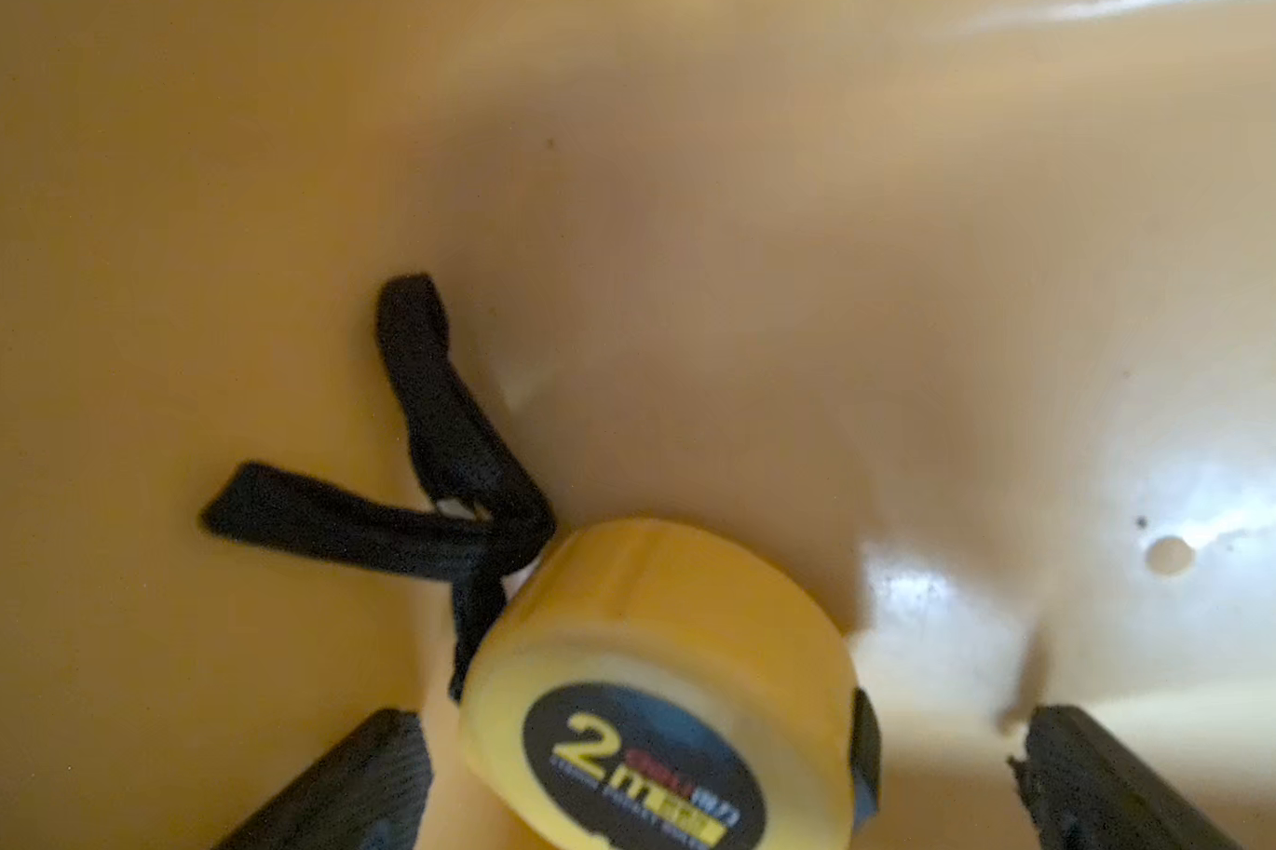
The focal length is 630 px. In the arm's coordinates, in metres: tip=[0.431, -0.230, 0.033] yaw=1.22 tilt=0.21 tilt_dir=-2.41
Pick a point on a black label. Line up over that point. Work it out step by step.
Black label: at (633, 767)
Spot straight below the gripper: (711, 752)
Gap right in the picture ≈ -0.011 m
Gap up in the picture ≈ 0.003 m
Picture right, in the arm's axes = (cos(yaw), sin(yaw)) = (cos(1.22), sin(1.22)) = (0.344, 0.939)
Picture up, in the arm's axes = (-sin(yaw), cos(yaw)) = (-0.939, 0.344)
Move = gap right × picture right + gap up × picture up = -0.011 × (0.344, 0.939) + 0.003 × (-0.939, 0.344) = (-0.007, -0.009) m
Goal = tip + move = (0.431, -0.230) + (-0.007, -0.009) = (0.424, -0.239) m
Distance to move = √((-0.007)² + (-0.009)²) = 0.011 m
Lined up already (within 0.02 m)? 0.011 < 0.02, so yes
